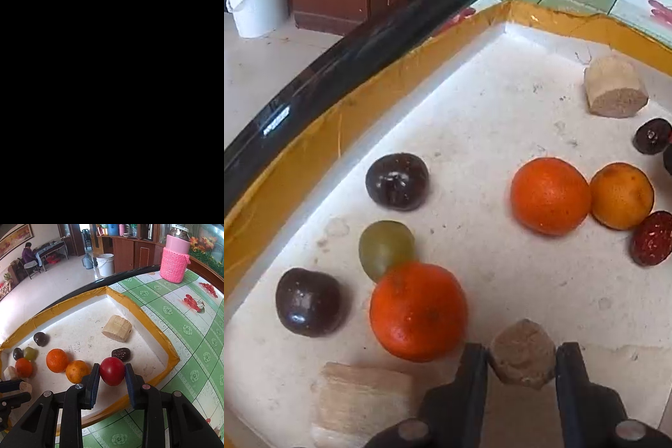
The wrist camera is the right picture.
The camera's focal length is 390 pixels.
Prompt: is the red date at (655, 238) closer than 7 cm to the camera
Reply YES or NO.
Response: NO

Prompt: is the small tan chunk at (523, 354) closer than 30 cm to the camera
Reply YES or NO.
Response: YES

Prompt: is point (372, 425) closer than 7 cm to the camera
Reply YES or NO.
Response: NO

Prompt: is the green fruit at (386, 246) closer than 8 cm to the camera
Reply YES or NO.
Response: NO

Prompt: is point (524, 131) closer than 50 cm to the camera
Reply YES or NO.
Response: YES

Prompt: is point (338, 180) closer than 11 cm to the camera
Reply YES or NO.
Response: NO

